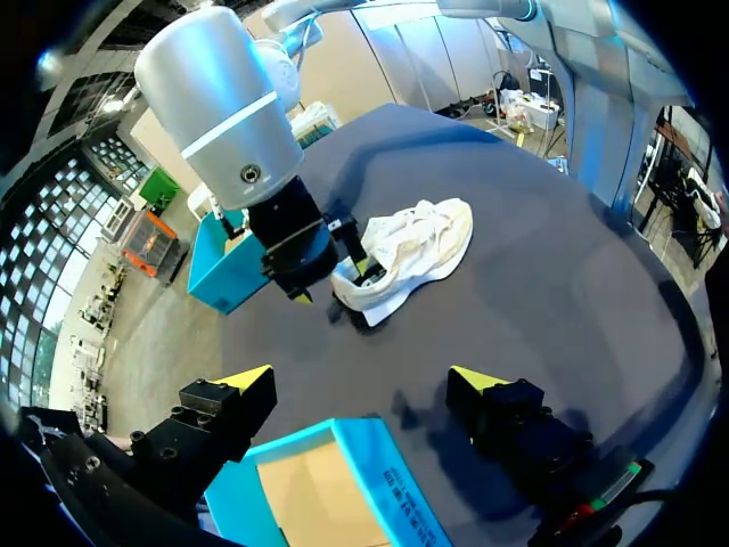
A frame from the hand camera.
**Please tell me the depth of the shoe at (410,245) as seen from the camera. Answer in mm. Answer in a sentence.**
Seen from the camera, the shoe at (410,245) lies at a depth of 337 millimeters.

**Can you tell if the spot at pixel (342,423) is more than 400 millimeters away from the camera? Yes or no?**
no

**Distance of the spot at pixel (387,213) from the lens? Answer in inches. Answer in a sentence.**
The spot at pixel (387,213) is at a depth of 21.1 inches.

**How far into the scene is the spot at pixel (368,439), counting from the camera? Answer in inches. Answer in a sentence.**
The spot at pixel (368,439) is at a depth of 9.6 inches.

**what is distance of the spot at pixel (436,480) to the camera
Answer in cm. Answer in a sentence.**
The depth of the spot at pixel (436,480) is 24.0 centimeters.

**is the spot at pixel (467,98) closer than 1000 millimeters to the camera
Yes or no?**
no

